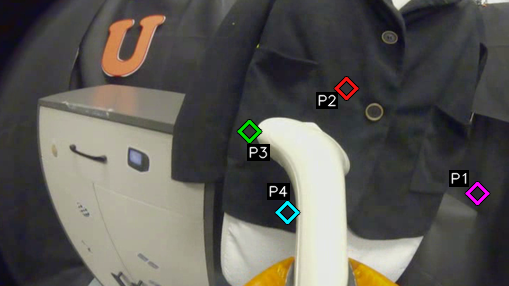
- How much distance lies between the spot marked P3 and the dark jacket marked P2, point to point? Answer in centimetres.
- approx. 12.9 cm
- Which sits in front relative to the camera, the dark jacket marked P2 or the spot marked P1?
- the dark jacket marked P2
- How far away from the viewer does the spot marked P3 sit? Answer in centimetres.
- approx. 26.3 cm
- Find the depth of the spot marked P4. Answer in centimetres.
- approx. 26.5 cm
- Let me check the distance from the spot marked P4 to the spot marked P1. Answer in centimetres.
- approx. 85.2 cm
